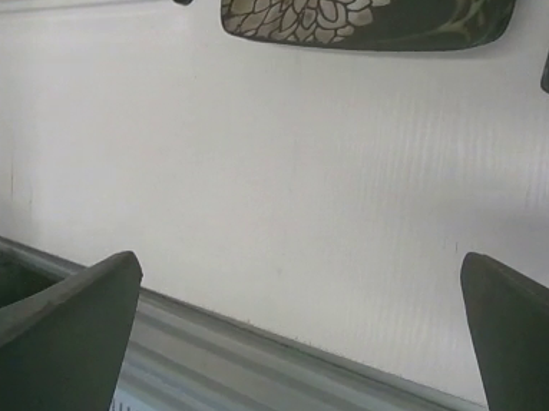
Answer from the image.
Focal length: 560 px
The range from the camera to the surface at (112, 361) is 133 mm.
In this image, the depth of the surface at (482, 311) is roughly 132 mm.
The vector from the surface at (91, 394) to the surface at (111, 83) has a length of 441 mm.
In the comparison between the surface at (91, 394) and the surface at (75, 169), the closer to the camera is the surface at (91, 394).
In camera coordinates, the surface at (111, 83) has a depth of 519 mm.
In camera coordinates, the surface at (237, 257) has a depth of 434 mm.
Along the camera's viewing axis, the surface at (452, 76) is 319 mm out.
